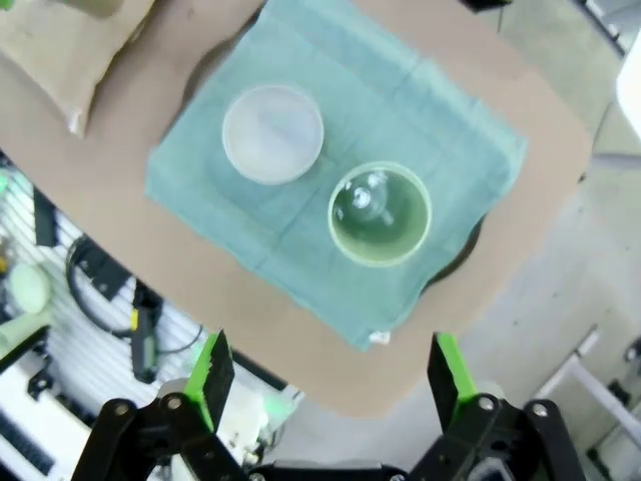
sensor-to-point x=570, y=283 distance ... 1.42 meters
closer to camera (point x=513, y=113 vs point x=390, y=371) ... point x=513, y=113
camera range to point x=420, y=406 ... 1.56 meters
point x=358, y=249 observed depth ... 0.33 meters
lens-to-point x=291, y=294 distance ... 0.48 meters
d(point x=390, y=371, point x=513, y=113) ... 0.42 meters
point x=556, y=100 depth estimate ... 0.42 meters
